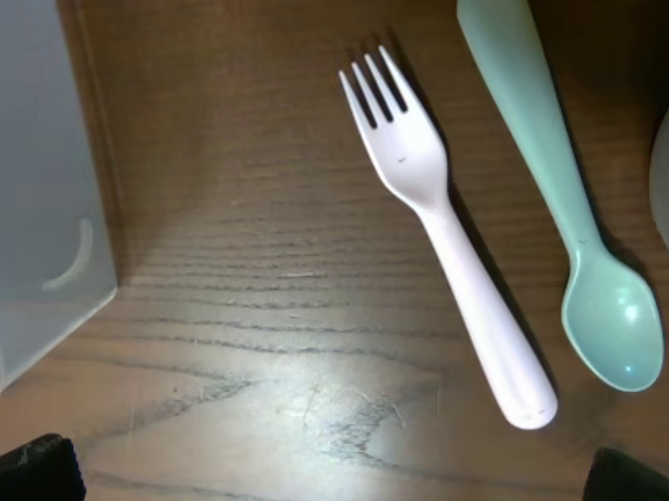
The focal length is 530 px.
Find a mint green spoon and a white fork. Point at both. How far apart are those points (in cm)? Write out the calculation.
Mint green spoon: pixel (611, 315), depth ~ 19.8 cm
White fork: pixel (403, 144), depth ~ 19.2 cm
Offset across the image ~ 10.1 cm
Depth offset = 19.8 - 19.2 = 0.6 cm
Straight-line distance = sqrt(offset across the image**2 + depth offset**2) = sqrt(10.1**2 + 0.6**2) = 10.1 cm
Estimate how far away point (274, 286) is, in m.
0.22
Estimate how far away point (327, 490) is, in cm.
24.7
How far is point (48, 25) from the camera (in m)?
0.20
